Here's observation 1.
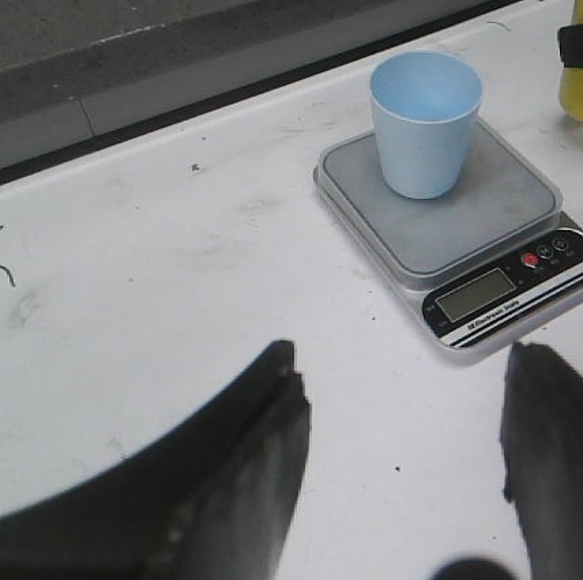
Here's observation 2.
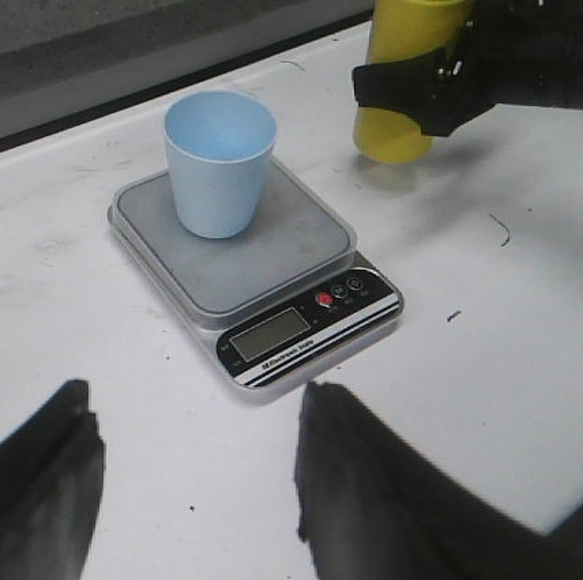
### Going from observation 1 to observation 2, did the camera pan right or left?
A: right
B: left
A

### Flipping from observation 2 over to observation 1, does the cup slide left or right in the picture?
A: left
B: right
B

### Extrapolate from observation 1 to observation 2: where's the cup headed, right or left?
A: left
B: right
A

